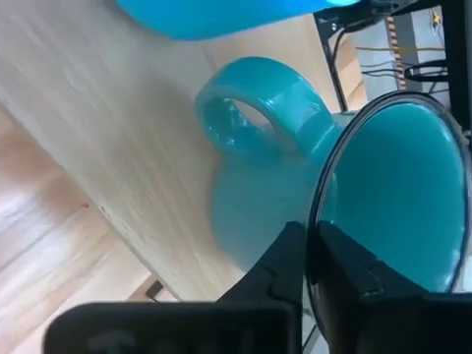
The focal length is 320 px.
(1) If the handle and the blue mug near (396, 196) were packed in a box in reverse order from how the photo shows them, which side would the handle be on, right or left?
Solution: Right.
(2) To come at the blue mug from its side facing the gripper, should you approach it from its right or left, in the camera's view?
Solution: Left.
